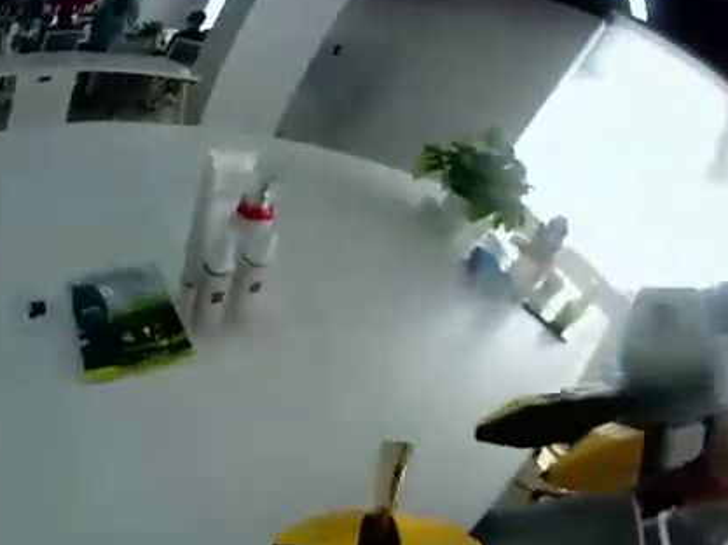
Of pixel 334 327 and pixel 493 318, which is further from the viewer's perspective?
pixel 493 318

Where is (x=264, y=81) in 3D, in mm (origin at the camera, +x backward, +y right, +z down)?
(-2428, -735, -1455)

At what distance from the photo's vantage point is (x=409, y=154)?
279.4 centimetres

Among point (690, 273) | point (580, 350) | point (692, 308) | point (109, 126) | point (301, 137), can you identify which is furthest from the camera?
point (301, 137)

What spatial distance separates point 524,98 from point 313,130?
190.9 cm

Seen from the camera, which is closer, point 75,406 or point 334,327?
point 75,406

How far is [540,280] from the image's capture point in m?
0.957

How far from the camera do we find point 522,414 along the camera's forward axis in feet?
0.549

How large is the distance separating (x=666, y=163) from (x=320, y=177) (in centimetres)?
212.3

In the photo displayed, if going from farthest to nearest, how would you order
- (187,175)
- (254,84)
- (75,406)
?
(254,84)
(187,175)
(75,406)

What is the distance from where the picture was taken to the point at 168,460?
241 millimetres

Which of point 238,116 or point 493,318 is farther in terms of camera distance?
point 238,116

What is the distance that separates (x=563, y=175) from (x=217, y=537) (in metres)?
2.515

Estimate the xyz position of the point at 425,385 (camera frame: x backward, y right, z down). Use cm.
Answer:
(-47.1, 8.2, 14.9)

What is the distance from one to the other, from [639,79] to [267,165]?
242.1 cm

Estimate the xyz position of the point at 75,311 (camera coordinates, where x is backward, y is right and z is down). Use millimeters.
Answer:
(-303, -305, 23)

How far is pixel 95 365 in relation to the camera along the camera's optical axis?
268mm

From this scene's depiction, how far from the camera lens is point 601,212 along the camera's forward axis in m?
1.967

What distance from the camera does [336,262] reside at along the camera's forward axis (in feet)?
2.094

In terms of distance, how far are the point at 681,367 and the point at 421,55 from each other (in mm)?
3115

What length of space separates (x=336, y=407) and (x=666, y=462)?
1.041 feet

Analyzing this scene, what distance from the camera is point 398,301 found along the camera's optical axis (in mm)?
631

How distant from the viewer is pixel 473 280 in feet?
2.974
